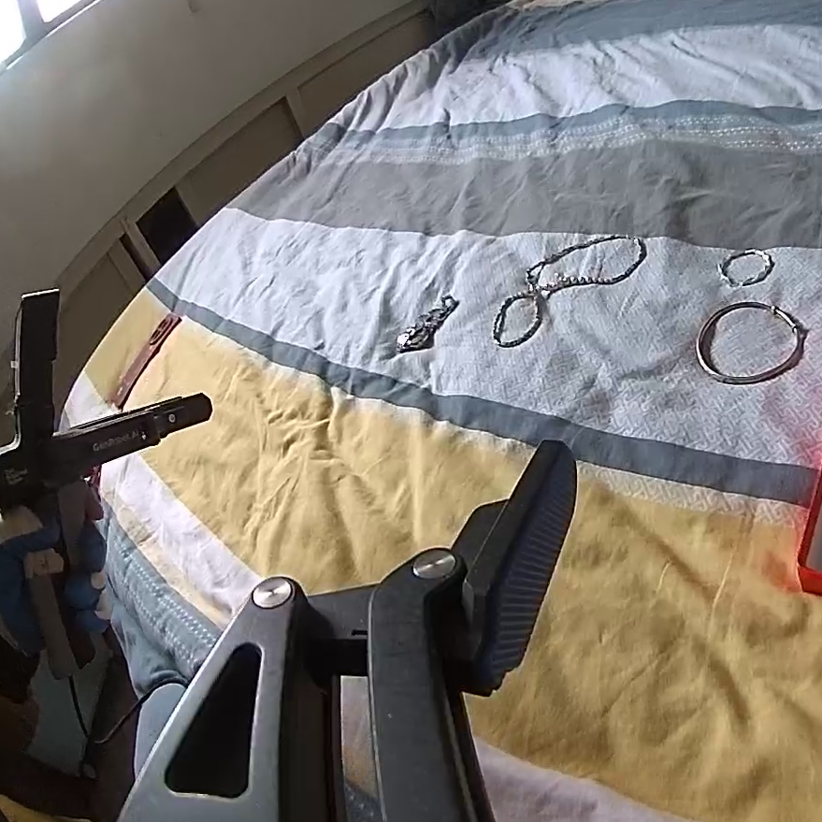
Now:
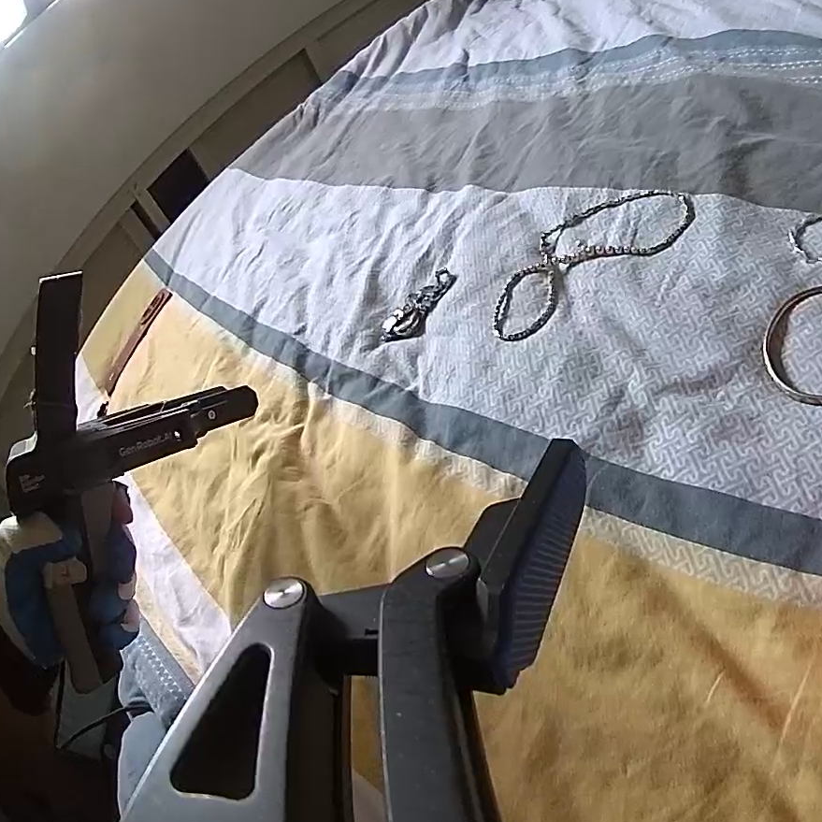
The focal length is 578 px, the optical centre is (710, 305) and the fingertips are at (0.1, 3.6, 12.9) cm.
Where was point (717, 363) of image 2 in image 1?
[663, 358]
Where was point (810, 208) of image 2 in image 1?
[734, 246]
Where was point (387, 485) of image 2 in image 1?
[411, 455]
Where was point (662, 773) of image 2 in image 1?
[628, 639]
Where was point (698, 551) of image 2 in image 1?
[650, 481]
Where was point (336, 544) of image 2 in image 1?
[367, 503]
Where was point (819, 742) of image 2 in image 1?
[740, 609]
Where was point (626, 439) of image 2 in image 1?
[597, 411]
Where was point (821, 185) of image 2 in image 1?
[744, 229]
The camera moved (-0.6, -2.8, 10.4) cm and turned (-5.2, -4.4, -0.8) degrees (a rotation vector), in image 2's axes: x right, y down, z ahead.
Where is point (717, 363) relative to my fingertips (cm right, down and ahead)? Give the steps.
Same point in image 1: (663, 358)
Lens distortion: small
Without the rotation = (663, 358) rotated by (5.2, 4.4, 0.8) degrees = (707, 305)
Shift in y = 305 - 363 = -58 px
Pixels from centre = 305 - 305 = 0 px
Depth = (focal length × move down - pixels from centre × move ahead) / shift = (578 × (-2.8) - 0 × 10.4) / (-58) = (-1618.4 - 0) / (-58) = -1618.4 / (-58) = 27.9 cm
Right of the camera = (x - centre x) × depth / focal length = (717 - 710) × 27.9 / 578 = 0.3 cm
Down from the camera = (y - centre y) × depth / focal length = (363 - 305) × 27.9 / 578 = 2.8 cm
From the fingertips = (right, down, depth) - fingertips = (0.3, 2.8, 27.9) - (0.1, 3.6, 12.9) = (0.2, -0.8, 15.0) cm
Would the fingertips close on that exact spot? no
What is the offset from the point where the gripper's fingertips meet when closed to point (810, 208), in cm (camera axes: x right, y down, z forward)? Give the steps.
Same point in image 1: (734, 246)
Lens distortion: too large to triangulate
Depth ≈ 33.8 cm
Right of the camera = (x - centre x) × depth / focal length = (810 - 710) × 33.8 / 578 = 5.8 cm
Down from the camera = (y - centre y) × depth / focal length = (208 - 305) × 33.8 / 578 = -5.7 cm
From the fingertips = (right, down, depth) - fingertips = (5.8, -5.7, 33.8) - (0.1, 3.6, 12.9) = (5.7, -9.3, 20.9) cm
Would the fingertips close on that exact spot? no
